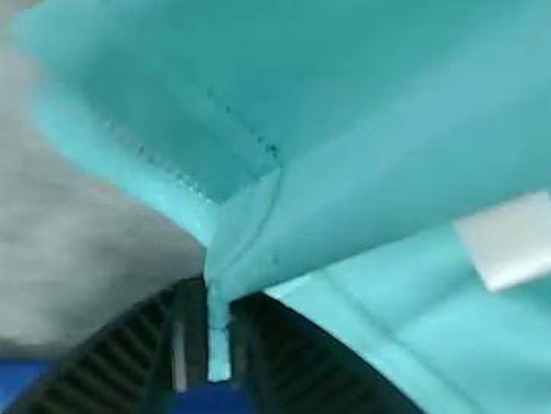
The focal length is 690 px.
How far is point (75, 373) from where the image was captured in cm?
10.0

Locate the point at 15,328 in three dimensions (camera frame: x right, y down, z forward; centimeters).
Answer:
(-7.7, 3.6, 20.3)

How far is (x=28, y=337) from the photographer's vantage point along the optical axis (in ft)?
0.666

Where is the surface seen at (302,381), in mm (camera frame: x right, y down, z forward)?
(4, 26, 103)

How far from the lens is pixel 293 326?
0.379 ft

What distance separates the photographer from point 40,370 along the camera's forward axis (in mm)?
198

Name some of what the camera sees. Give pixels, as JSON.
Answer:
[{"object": "teal shirt", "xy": [408, 87]}, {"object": "white tag", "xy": [518, 241]}]

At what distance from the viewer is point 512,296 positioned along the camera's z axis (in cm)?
16.5

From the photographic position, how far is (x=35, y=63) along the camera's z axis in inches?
6.92

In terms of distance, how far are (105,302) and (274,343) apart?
0.316 feet

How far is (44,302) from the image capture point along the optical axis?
19.8 cm

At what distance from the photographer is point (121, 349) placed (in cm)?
10.7
